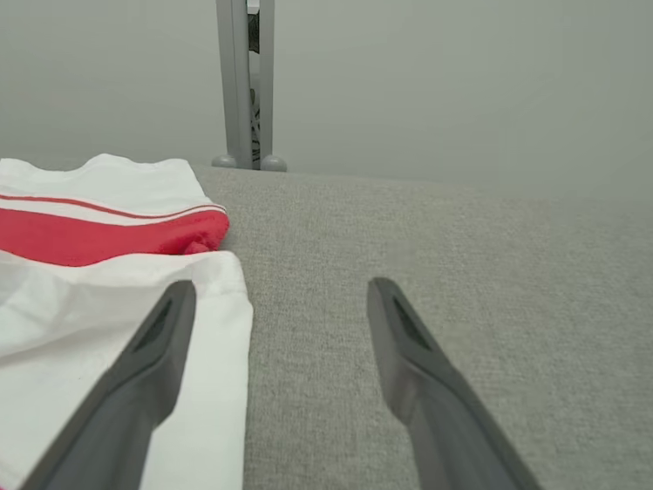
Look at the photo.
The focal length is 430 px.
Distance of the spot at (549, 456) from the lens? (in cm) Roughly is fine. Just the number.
16
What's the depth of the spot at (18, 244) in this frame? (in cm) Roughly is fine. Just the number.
20
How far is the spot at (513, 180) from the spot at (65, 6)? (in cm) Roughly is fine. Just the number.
63
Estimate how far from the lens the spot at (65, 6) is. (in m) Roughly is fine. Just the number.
0.49
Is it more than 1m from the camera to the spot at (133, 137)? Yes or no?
No.
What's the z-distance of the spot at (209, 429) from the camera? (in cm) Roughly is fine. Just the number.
14
